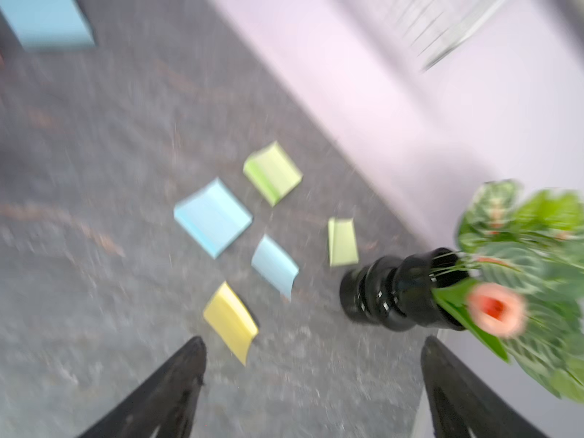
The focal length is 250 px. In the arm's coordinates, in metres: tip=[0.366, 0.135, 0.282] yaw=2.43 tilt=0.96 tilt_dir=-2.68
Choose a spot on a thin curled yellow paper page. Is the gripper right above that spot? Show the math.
Thin curled yellow paper page: pixel (230, 320)
Going straight down, the gripper lands at: (209, 331)
Offset right in the picture ≈ 0.025 m
Offset up in the picture ≈ 0.012 m
Picture right, in the arm's axes = (cos(yaw), sin(yaw)) = (cos(2.43), sin(2.43)) = (-0.757, 0.653)
Picture up, in the arm's axes = (-sin(yaw), cos(yaw)) = (-0.653, -0.757)
Move = offset right × picture right + offset up × picture up = 0.025 × (-0.757, 0.653) + 0.012 × (-0.653, -0.757) = (-0.027, 0.007) m
New position = tip + move = (0.366, 0.135) + (-0.027, 0.007) = (0.339, 0.142) m
Length of the move = √((-0.027)² + 0.007²) = 0.028 m
Lined up (within 0.02 m)? 0.028 ≥ 0.02, so no
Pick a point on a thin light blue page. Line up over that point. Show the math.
Thin light blue page: pixel (275, 265)
Going straight down, the gripper lands at: (209, 331)
Offset right in the picture ≈ 0.086 m
Offset up in the picture ≈ 0.089 m
Picture right, in the arm's axes = (cos(yaw), sin(yaw)) = (cos(2.43), sin(2.43)) = (-0.757, 0.653)
Picture up, in the arm's axes = (-sin(yaw), cos(yaw)) = (-0.653, -0.757)
Move = offset right × picture right + offset up × picture up = 0.086 × (-0.757, 0.653) + 0.089 × (-0.653, -0.757) = (-0.123, -0.011) m
New position = tip + move = (0.366, 0.135) + (-0.123, -0.011) = (0.243, 0.124) m
Length of the move = √((-0.123)² + (-0.011)²) = 0.123 m
Lined up already (within 0.02 m)? 0.123 ≥ 0.02, so no
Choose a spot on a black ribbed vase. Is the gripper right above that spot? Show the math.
Black ribbed vase: pixel (391, 291)
Going straight down, the gripper lands at: (209, 331)
Offset right in the picture ≈ 0.219 m
Offset up in the picture ≈ 0.049 m
Picture right, in the arm's axes = (cos(yaw), sin(yaw)) = (cos(2.43), sin(2.43)) = (-0.757, 0.653)
Picture up, in the arm's axes = (-sin(yaw), cos(yaw)) = (-0.653, -0.757)
Move = offset right × picture right + offset up × picture up = 0.219 × (-0.757, 0.653) + 0.049 × (-0.653, -0.757) = (-0.198, 0.106) m
New position = tip + move = (0.366, 0.135) + (-0.198, 0.106) = (0.168, 0.241) m
Length of the move = √((-0.198)² + 0.106²) = 0.225 m
Lined up (within 0.02 m)? 0.225 ≥ 0.02, so no
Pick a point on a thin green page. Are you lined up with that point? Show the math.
Thin green page: pixel (342, 242)
Going straight down, the gripper lands at: (209, 331)
Offset right in the picture ≈ 0.218 m
Offset up in the picture ≈ 0.142 m
Picture right, in the arm's axes = (cos(yaw), sin(yaw)) = (cos(2.43), sin(2.43)) = (-0.757, 0.653)
Picture up, in the arm's axes = (-sin(yaw), cos(yaw)) = (-0.653, -0.757)
Move = offset right × picture right + offset up × picture up = 0.218 × (-0.757, 0.653) + 0.142 × (-0.653, -0.757) = (-0.258, 0.035) m
New position = tip + move = (0.366, 0.135) + (-0.258, 0.035) = (0.108, 0.170) m
Length of the move = √((-0.258)² + 0.035²) = 0.260 m
Lined up (within 0.02 m)? 0.260 ≥ 0.02, so no
